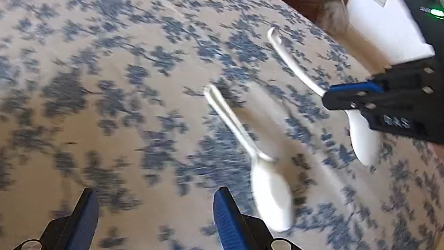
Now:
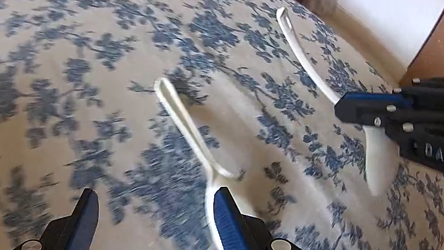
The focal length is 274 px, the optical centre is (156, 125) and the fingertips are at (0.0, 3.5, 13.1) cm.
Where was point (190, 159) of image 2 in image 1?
[236, 148]
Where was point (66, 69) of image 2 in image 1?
[127, 73]
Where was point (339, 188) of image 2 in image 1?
[350, 176]
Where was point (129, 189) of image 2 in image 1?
[191, 170]
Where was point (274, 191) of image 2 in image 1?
[301, 174]
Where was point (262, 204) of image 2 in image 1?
[292, 184]
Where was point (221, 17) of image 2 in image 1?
[251, 37]
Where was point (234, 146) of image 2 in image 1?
[269, 139]
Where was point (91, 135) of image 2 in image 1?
[156, 127]
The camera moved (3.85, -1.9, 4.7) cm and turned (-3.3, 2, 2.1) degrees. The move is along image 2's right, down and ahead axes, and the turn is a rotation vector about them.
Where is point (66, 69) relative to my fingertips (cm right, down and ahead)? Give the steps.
Match in image 1: (127, 73)
Lens distortion: too large to triangulate
Depth: about 23.4 cm
Right of the camera: about -8.2 cm
Down from the camera: about -5.1 cm
Offset = (right, down, depth) - fingertips = (-8.2, -5.1, 23.4) - (0.0, 3.5, 13.1) = (-8.2, -8.6, 10.3) cm
Between the fingers? no
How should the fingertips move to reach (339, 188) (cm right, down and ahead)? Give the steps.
Match in image 1: (350, 176)
Lens distortion: large, but it mostly cancels out here
Without the rotation = (350, 176) rotated by (3.3, -2, -2.1) degrees = (336, 152)
Shift in y = 152 - 188 = -36 px
Pixels from centre = 152 - 125 = 27 px
Depth = (focal length * move down - pixels from centre * move ahead) / shift = (274 * (-1.9) - 27 * 4.7) / (-36) = (-520.6 - 126.9) / (-36) = -647.5 / (-36) = 18.0 cm
Right of the camera: about 14.7 cm
Down from the camera: about 5.1 cm
Offset = (right, down, depth) - fingertips = (14.7, 5.1, 18.0) - (0.0, 3.5, 13.1) = (14.7, 1.6, 4.9) cm
Between the fingers? no
